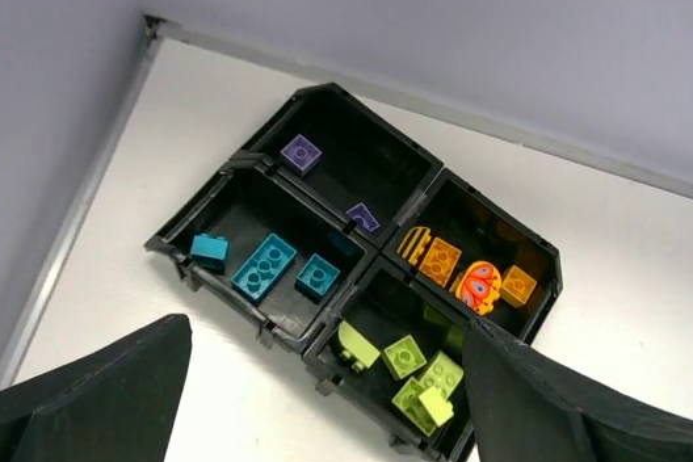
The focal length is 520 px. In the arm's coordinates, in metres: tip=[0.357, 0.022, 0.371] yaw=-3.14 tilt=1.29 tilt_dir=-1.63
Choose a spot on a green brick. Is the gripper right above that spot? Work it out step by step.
Green brick: at (444, 374)
Going straight down, the gripper lands at: (256, 432)
Offset right in the image: about 0.174 m
Offset up in the image: about 0.055 m
Image right, in the arm's axes = (cos(yaw), sin(yaw)) = (cos(-3.14), sin(-3.14)) = (-1.000, -0.002)
Image up, in the arm's axes = (-sin(yaw), cos(yaw)) = (0.002, -1.000)
Move = offset right * image right + offset up * image up = 0.174 * (-1.000, -0.002) + 0.055 * (0.002, -1.000) = (-0.174, -0.055) m
Goal = tip + move = (0.357, 0.022) + (-0.174, -0.055) = (0.183, -0.033) m
Distance to move = sqrt((-0.174)^2 + (-0.055)^2) = 0.182 m
Lined up (within 0.02 m)? 0.182 >= 0.02, so no
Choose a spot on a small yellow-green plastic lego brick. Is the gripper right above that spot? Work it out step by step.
Small yellow-green plastic lego brick: at (403, 357)
Going straight down, the gripper lands at: (256, 432)
Offset right in the image: about 0.134 m
Offset up in the image: about 0.070 m
Image right, in the arm's axes = (cos(yaw), sin(yaw)) = (cos(-3.14), sin(-3.14)) = (-1.000, -0.002)
Image up, in the arm's axes = (-sin(yaw), cos(yaw)) = (0.002, -1.000)
Move = offset right * image right + offset up * image up = 0.134 * (-1.000, -0.002) + 0.070 * (0.002, -1.000) = (-0.134, -0.070) m
Goal = tip + move = (0.357, 0.022) + (-0.134, -0.070) = (0.223, -0.048) m
Distance to move = sqrt((-0.134)^2 + (-0.070)^2) = 0.151 m
Lined up (within 0.02 m)? 0.151 >= 0.02, so no
